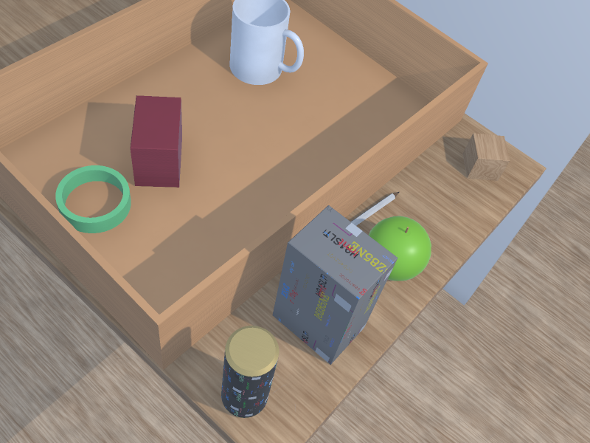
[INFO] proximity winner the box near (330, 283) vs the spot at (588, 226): the box near (330, 283)
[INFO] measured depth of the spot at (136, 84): 100.0 cm
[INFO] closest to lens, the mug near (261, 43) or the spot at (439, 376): the mug near (261, 43)
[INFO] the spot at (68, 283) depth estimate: 82.3 cm
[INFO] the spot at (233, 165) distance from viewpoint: 93.6 cm
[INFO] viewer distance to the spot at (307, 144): 97.5 cm
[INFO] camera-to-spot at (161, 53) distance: 102.5 cm
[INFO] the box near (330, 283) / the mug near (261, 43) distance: 44.3 cm
